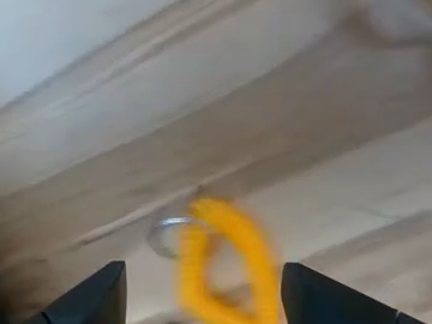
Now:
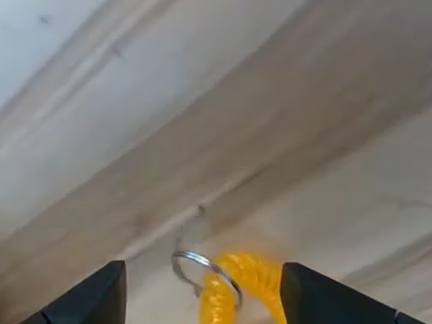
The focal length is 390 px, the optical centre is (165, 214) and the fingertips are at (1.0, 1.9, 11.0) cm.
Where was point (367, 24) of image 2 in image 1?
[348, 71]
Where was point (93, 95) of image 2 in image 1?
[130, 82]
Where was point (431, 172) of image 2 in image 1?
[375, 187]
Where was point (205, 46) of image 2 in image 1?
[226, 63]
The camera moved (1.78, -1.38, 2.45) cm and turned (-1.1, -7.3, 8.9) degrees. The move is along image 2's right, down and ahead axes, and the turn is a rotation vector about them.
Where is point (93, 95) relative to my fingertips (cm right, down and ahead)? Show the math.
In image 1: (130, 82)
Lens distortion: small
With the camera's turn undone = (130, 82) rotated by (1.1, 7.3, -8.9) degrees = (159, 78)
Shift in x = 159 - 93 = 66 px
Pixels from centre = 159 - 165 = -6 px
Depth = (focal length · move right - pixels from centre · move ahead) / shift = (390 · 1.78 - (-6) · 2.45) / 66 = (694.2 - (-14.7)) / 66 = 708.9 / 66 = 10.7 cm
Right of the camera = (x - centre x) · depth / focal length = (93 - 165) · 10.7 / 390 = -2.0 cm
Down from the camera = (y - centre y) · depth / focal length = (95 - 214) · 10.7 / 390 = -3.3 cm
From the fingertips = (right, down, depth) - fingertips = (-2.0, -3.3, 10.7) - (1.0, 1.9, 11.0) = (-3.0, -5.2, -0.3) cm
Between the fingers? no
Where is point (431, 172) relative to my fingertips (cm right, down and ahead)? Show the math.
In image 1: (375, 187)
Lens distortion: small
With the camera's turn undone = (375, 187) rotated by (1.1, 7.3, -8.9) degrees = (436, 138)
Shift in y = 138 - 172 = -34 px
Pixels from centre = 138 - 214 = -76 px
Depth = (focal length · move down - pixels from centre · move ahead) / shift = (390 · (-1.38) - (-76) · 2.45) / (-34) = (-538.2 - (-186.2)) / (-34) = -352 / (-34) = 10.4 cm
Right of the camera = (x - centre x) · depth / focal length = (431 - 165) · 10.4 / 390 = 7.1 cm
Down from the camera = (y - centre y) · depth / focal length = (172 - 214) · 10.4 / 390 = -1.1 cm
From the fingertips = (right, down, depth) - fingertips = (7.1, -1.1, 10.4) - (1.0, 1.9, 11.0) = (6.1, -3.0, -0.6) cm
Between the fingers? no
